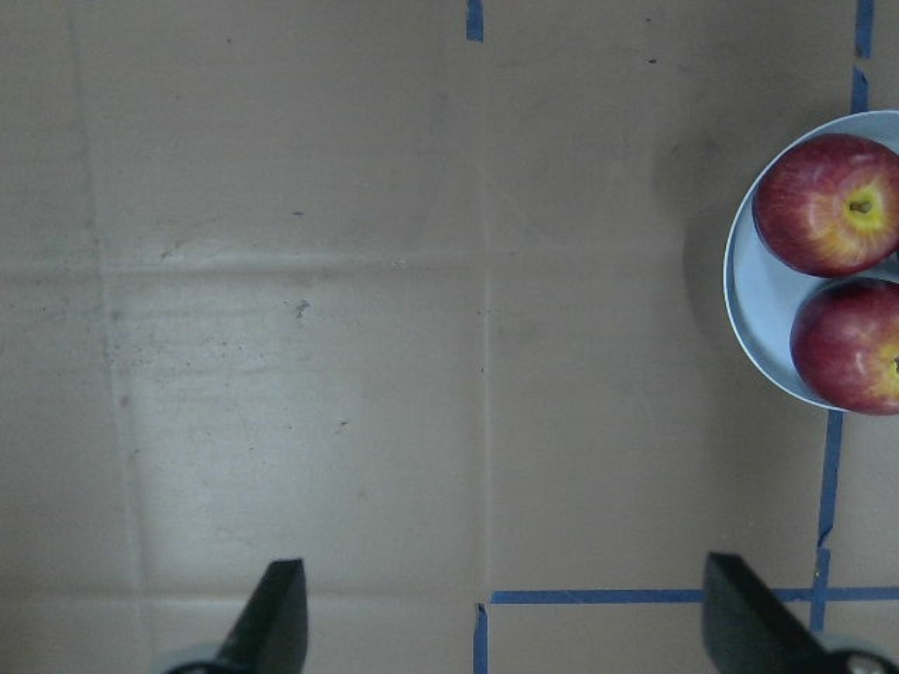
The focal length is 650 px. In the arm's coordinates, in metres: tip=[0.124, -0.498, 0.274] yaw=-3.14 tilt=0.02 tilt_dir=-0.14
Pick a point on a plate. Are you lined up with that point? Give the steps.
Plate: pixel (766, 294)
Going straight down, the gripper lands at: (482, 385)
Offset right in the picture ≈ 0.176 m
Offset up in the picture ≈ 0.056 m
Picture right, in the arm's axes = (cos(yaw), sin(yaw)) = (cos(-3.14), sin(-3.14)) = (-1.000, -0.002)
Picture up, in the arm's axes = (-sin(yaw), cos(yaw)) = (0.002, -1.000)
Move = offset right × picture right + offset up × picture up = 0.176 × (-1.000, -0.002) + 0.056 × (0.002, -1.000) = (-0.176, -0.056) m
Target = tip + move = (0.124, -0.498) + (-0.176, -0.056) = (-0.052, -0.554) m
Distance to move = √((-0.176)² + (-0.056)²) = 0.185 m
Lined up (within 0.02 m)? 0.185 ≥ 0.02, so no
